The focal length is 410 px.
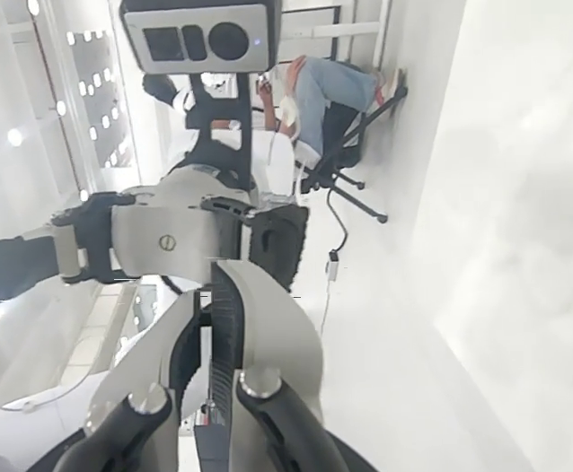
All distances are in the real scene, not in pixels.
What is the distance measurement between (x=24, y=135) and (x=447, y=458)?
6.268m

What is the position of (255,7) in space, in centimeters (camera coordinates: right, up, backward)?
(-1.4, 8.6, -16.5)

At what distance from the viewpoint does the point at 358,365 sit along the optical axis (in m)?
3.210

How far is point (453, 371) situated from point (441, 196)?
5.354 ft

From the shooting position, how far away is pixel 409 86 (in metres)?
2.337

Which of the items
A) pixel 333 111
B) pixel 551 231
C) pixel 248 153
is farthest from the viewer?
pixel 333 111

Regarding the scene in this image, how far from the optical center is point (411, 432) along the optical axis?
2.221 metres

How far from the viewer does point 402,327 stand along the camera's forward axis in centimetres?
239.7

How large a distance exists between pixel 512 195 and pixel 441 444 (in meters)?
1.944

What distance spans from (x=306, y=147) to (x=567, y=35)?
2174 mm

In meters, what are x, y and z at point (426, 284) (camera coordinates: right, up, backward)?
(0.145, -0.058, -0.471)

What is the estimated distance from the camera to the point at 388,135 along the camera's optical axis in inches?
102.71

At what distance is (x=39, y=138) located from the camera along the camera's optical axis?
18.452 ft

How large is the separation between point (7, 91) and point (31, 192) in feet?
4.553

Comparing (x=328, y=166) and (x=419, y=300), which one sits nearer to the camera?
(x=419, y=300)

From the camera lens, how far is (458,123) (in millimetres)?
437

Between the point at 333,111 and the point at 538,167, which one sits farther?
the point at 333,111

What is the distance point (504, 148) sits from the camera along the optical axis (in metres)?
0.366

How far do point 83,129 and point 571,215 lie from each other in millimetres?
7151

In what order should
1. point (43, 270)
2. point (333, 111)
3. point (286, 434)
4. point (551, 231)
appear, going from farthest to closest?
point (333, 111) > point (551, 231) > point (43, 270) > point (286, 434)

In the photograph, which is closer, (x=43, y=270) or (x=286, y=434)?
(x=286, y=434)

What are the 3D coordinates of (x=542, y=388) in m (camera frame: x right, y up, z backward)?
(0.167, -0.106, -0.299)

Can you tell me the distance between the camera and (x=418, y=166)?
7.289 ft
